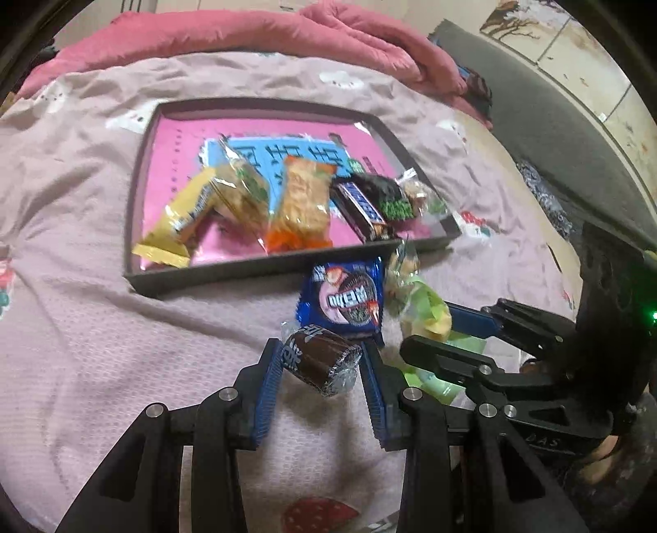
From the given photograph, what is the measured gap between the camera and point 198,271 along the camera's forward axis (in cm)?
13.5

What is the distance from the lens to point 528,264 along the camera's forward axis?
32.3 centimetres

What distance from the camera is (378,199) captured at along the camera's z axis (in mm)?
227

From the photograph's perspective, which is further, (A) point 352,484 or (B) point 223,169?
(B) point 223,169

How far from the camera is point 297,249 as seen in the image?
0.595 ft

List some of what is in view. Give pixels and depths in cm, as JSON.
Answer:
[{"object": "brown foil-wrapped chocolate", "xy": [322, 361], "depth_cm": 10.3}, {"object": "grey tray", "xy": [246, 271], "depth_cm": 15.5}, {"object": "blue Oreo pack", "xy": [347, 301], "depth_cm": 17.0}]

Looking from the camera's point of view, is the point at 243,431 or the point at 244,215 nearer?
the point at 243,431

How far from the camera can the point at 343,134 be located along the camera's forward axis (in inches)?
11.96

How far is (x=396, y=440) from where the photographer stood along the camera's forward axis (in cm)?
6.4

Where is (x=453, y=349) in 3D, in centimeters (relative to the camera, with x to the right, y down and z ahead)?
(6.9, 3.6, 11.8)

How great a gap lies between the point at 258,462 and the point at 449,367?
0.398ft

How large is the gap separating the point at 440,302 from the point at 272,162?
204 millimetres

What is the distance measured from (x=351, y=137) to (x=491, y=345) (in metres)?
0.312

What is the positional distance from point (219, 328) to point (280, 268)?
56 mm

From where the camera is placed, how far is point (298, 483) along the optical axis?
120 mm

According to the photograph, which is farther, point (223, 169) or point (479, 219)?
point (479, 219)

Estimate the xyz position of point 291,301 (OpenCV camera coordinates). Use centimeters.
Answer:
(-2.2, 1.5, 17.7)

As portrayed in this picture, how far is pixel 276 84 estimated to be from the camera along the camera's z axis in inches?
11.79
